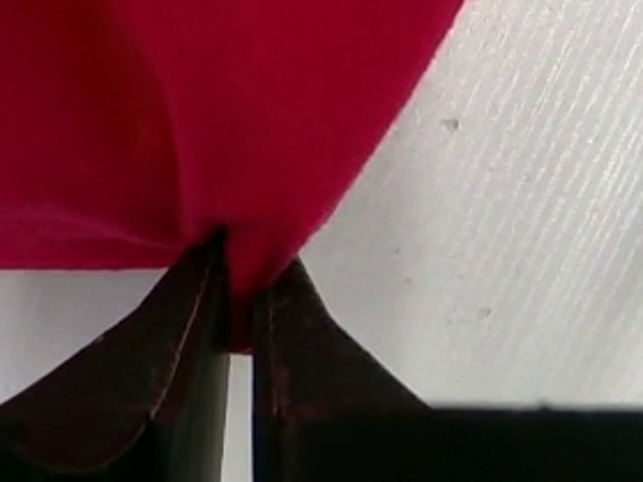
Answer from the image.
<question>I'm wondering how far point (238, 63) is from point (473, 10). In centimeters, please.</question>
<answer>4.1</answer>
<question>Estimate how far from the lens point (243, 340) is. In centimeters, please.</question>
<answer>13.2</answer>
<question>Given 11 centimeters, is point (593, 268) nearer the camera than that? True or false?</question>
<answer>False.</answer>
